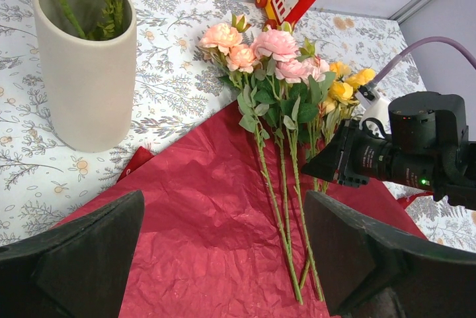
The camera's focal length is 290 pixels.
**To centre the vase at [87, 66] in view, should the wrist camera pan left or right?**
left

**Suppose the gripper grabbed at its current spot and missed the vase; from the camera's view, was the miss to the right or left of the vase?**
right

